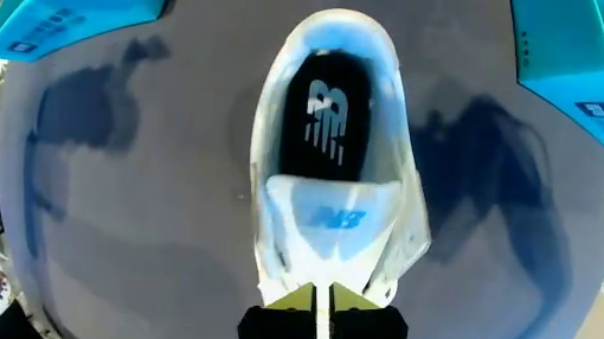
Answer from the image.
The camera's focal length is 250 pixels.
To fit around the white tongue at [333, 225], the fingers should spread 2 in.
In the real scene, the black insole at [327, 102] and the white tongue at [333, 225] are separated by 4 in, point to point.
